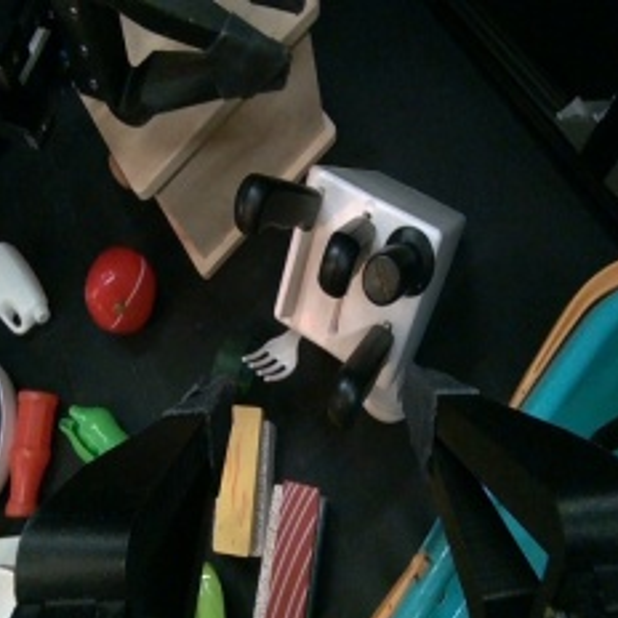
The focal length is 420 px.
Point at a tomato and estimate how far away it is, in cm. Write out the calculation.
Pixel: (121, 283)
Opposite edges: (86, 291), (155, 291)
Span in pixels = 155 - 86 = 69 px
Physical span ≈ 5.1 cm
Depth = focal length × physical span / span in pixels = 420 × 5.1 / 69 = 31.0 cm
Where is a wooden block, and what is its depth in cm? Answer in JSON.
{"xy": [235, 504], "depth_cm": 27.6}
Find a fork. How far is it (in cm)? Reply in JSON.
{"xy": [278, 358], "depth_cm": 30.4}
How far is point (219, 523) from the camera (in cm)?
27.6
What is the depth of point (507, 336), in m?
0.288
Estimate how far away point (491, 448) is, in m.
0.091
